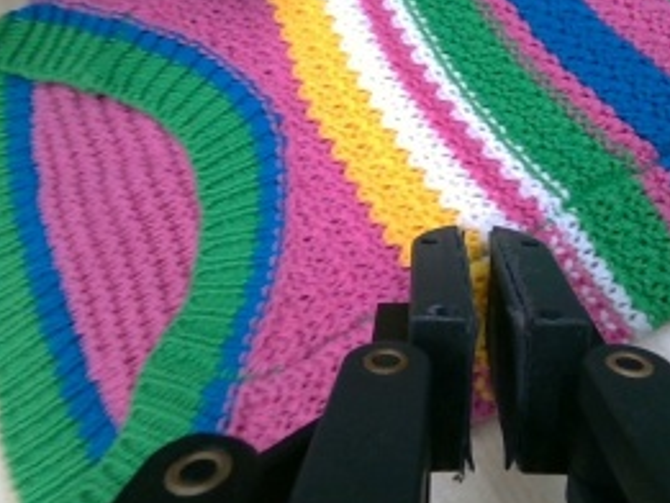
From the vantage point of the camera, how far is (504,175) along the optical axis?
9.5 centimetres

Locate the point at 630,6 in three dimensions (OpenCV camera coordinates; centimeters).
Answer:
(5.6, -4.7, 9.7)

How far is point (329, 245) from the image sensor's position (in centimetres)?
10.3

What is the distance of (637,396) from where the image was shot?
0.186 feet

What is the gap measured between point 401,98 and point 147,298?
66mm

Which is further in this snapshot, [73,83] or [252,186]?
[73,83]

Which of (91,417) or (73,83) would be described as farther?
(73,83)

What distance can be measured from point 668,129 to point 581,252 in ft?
0.087

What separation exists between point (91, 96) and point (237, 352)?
9.2cm

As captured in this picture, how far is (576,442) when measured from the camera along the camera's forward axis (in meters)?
0.066

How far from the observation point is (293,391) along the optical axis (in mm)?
96

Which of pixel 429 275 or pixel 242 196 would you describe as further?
pixel 242 196

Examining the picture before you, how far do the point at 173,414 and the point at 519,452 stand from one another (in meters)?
0.061

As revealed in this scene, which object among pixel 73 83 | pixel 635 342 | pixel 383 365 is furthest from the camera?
pixel 73 83

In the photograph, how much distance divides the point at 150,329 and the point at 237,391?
0.027 m

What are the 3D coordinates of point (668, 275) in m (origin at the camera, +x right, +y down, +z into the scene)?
(0.054, 0.004, 0.083)

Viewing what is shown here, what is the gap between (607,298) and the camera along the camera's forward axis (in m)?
0.085

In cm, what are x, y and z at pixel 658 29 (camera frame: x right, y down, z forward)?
(5.9, -4.1, 9.2)

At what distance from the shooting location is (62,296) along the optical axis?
0.131 m

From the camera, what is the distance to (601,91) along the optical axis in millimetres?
93

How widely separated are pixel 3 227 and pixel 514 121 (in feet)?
0.410

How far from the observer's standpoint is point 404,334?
0.250 ft

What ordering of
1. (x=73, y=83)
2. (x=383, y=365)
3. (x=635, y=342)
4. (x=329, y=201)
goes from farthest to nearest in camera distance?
(x=73, y=83), (x=329, y=201), (x=635, y=342), (x=383, y=365)
